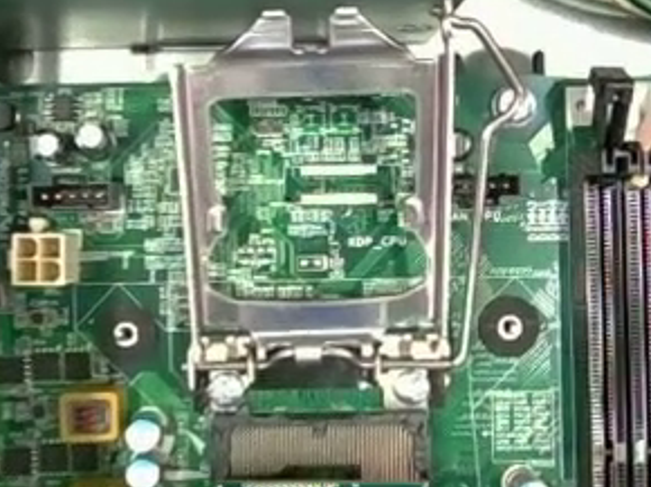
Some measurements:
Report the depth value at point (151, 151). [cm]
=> I'd estimate 17.4 cm.
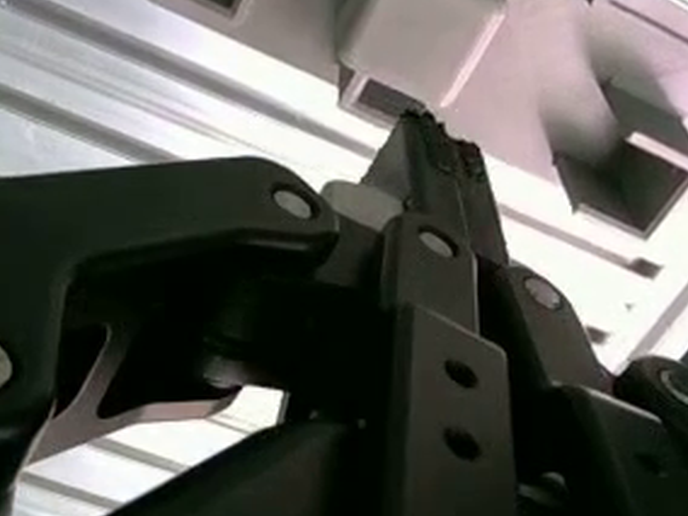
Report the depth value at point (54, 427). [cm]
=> I'd estimate 9.8 cm.
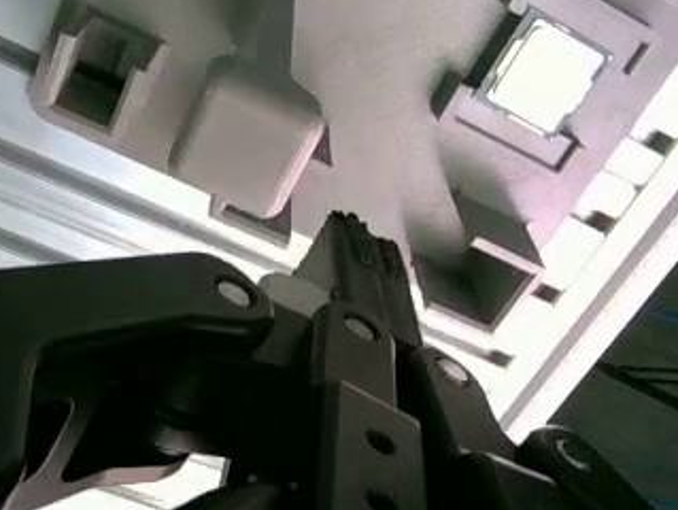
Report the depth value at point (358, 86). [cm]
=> I'd estimate 33.1 cm.
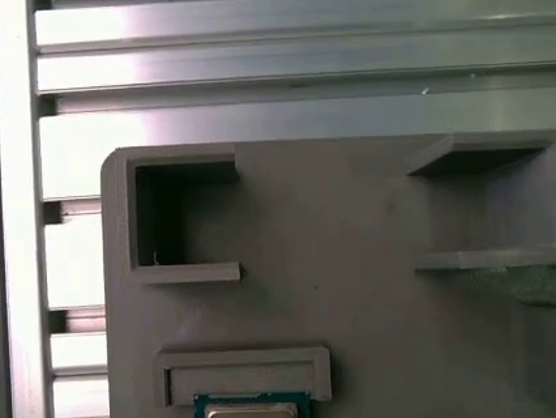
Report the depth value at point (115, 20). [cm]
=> I'd estimate 19.2 cm.
